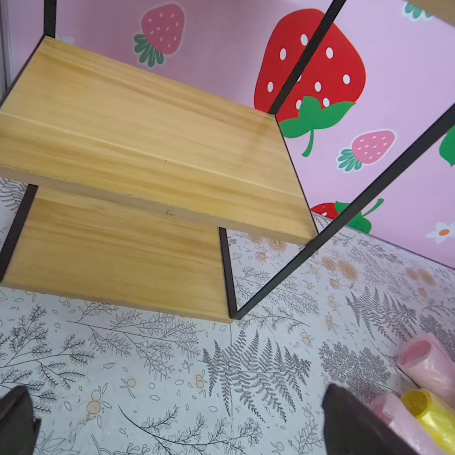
From the camera's view, to sweep the yellow plastic roll @ 437,418 away from the gripper, do you sweep to the left?
Answer:
No
Would a gripper entering from the left border of the photo reach the yellow plastic roll @ 437,418 sooner than one entering from the right border?
Answer:
No
To move the pink roll @ 386,405 toward the frame edge it is already nearest, should the wrist yaw right or left?
Answer:
Left
